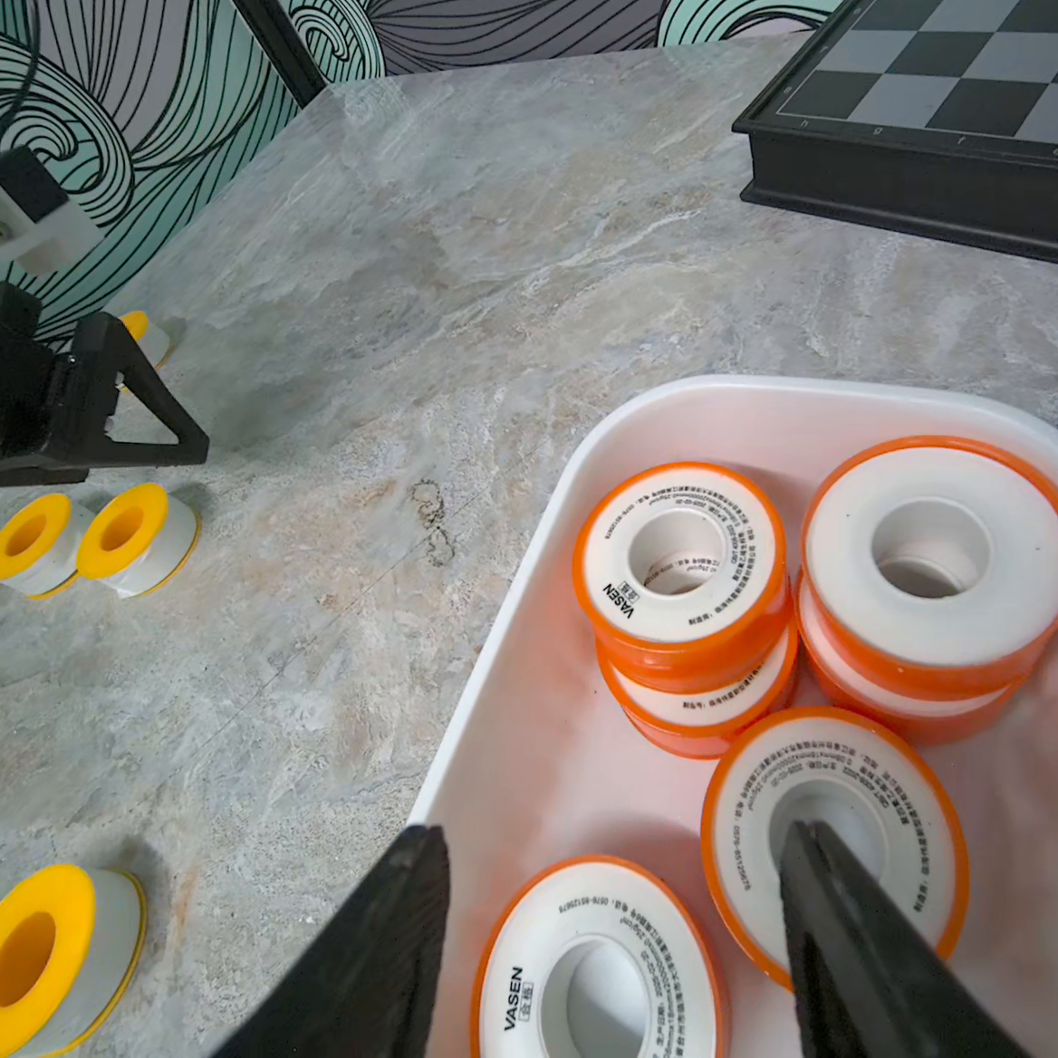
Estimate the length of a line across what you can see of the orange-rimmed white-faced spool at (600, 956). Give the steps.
Real size: about 6.6 cm
Edge pixels: (482, 956), (712, 956)
Apparent size = 712 - 482 = 230 px
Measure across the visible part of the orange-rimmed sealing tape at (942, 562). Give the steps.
Real size: about 7.5 cm
Edge pixels: (940, 699), (946, 436)
Apparent size = sqrt((946 - 940)^2 + (699 - 436)^2) = 263 px
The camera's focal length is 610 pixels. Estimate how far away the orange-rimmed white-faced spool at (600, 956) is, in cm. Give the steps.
Distance from the camera = focal length * real size / apparent size = 610 * 6.6 / 230 = 17.5 cm
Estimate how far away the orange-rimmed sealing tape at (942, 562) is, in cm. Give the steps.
Distance from the camera = focal length * real size / apparent size = 610 * 7.5 / 263 = 17.4 cm
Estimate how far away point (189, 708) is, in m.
0.293
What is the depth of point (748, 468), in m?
0.227
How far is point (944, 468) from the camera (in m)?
0.187
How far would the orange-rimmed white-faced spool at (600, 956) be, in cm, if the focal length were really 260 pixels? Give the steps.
Distance from the camera = focal length * real size / apparent size = 260 * 6.6 / 230 = 7.5 cm
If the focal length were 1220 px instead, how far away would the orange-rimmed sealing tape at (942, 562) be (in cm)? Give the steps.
Distance from the camera = focal length * real size / apparent size = 1220 * 7.5 / 263 = 34.8 cm
